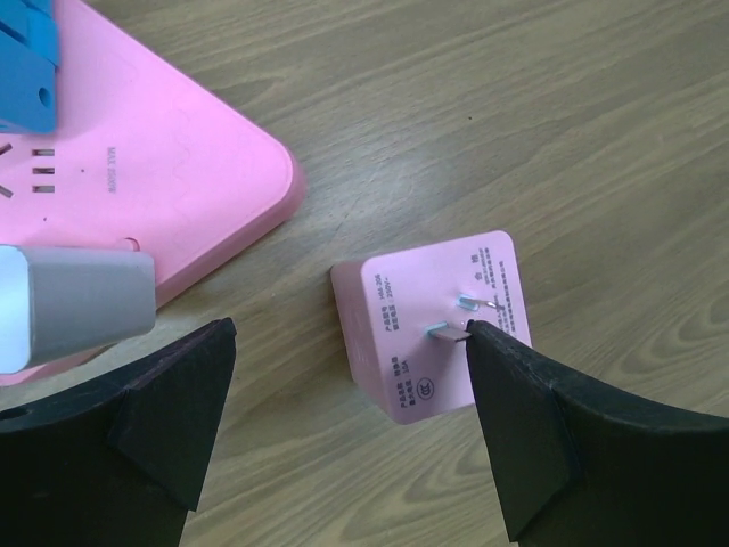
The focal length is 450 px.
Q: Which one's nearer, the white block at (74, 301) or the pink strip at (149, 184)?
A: The white block.
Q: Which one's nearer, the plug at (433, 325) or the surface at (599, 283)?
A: The plug at (433, 325).
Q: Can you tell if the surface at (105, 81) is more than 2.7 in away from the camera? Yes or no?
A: Yes.
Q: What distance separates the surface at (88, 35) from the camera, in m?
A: 0.150 m.
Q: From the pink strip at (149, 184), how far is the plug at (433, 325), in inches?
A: 4.3 in.
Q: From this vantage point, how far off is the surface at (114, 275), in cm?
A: 12.6 cm.
